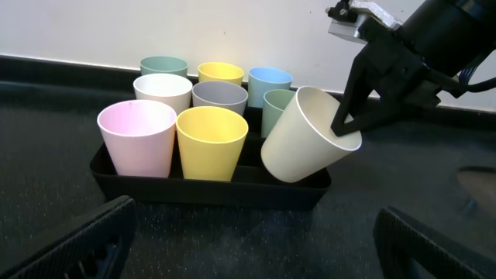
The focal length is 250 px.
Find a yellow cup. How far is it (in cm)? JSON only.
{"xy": [211, 143], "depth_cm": 23.3}
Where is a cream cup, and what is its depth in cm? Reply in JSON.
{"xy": [304, 139], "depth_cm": 22.1}
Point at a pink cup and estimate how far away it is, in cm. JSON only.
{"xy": [139, 139], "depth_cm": 22.8}
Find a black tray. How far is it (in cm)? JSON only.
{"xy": [207, 191], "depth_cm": 26.4}
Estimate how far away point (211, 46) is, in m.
0.440
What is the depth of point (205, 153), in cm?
24.2
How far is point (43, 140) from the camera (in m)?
0.336
